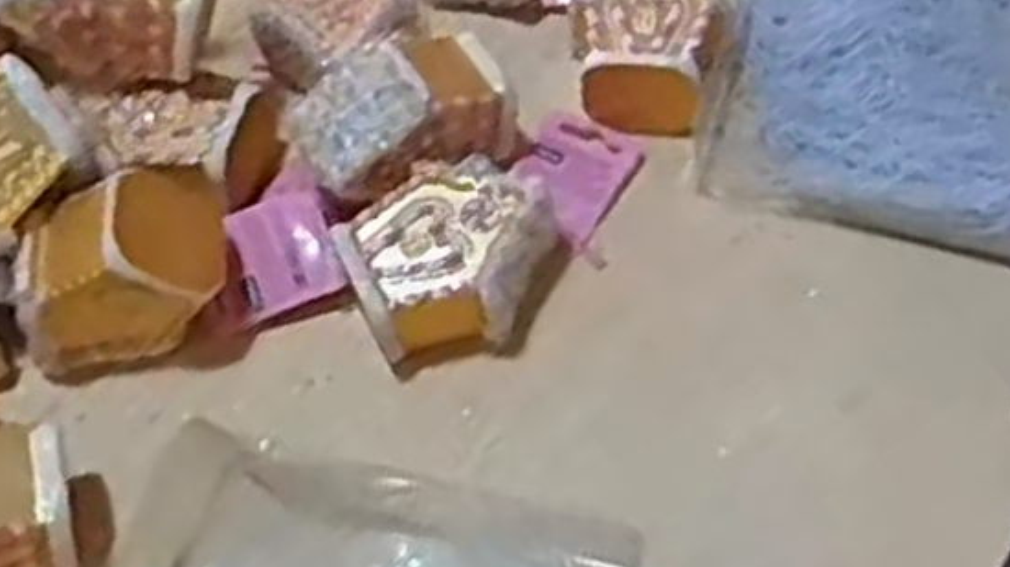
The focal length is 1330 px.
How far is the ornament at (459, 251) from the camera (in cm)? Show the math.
Opposite edges: (357, 300), (555, 217)
Real span ≈ 8.4 cm
Apparent span = √((555 - 357)² + (300 - 217)²) = 215 px
Depth = focal length · real span / apparent span = 1330 · 8.4 / 215 = 52.0 cm
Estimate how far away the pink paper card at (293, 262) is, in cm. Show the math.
Opposite edges: (271, 186), (303, 308)
Real span ≈ 5.0 cm
Apparent span = √((303 - 271)² + (308 - 186)²) = 126 px
Depth = focal length · real span / apparent span = 1330 · 5.0 / 126 = 52.8 cm
